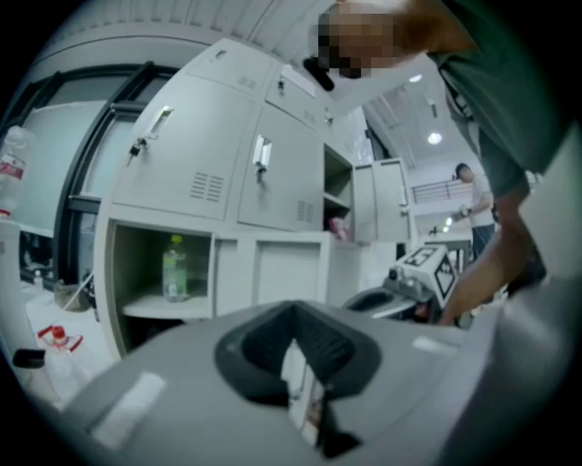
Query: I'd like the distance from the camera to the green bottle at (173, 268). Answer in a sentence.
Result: The distance between the camera and the green bottle at (173, 268) comes out to 29.0 centimetres.
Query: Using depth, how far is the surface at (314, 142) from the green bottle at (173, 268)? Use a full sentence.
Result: The distance of the surface at (314, 142) from the green bottle at (173, 268) is about 64.2 centimetres.
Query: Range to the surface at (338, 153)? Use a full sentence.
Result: The image puts the surface at (338, 153) at a depth of 58.1 centimetres.
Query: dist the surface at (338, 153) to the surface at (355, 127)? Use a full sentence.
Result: The segment joining the surface at (338, 153) and the surface at (355, 127) has a length of 193.2 centimetres.
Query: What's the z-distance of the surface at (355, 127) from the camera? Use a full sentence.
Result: The surface at (355, 127) lies at roughly 176.6 centimetres from the camera.
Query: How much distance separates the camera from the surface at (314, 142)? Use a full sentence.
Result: The estimated depth of the surface at (314, 142) from the camera is 48.4 centimetres.
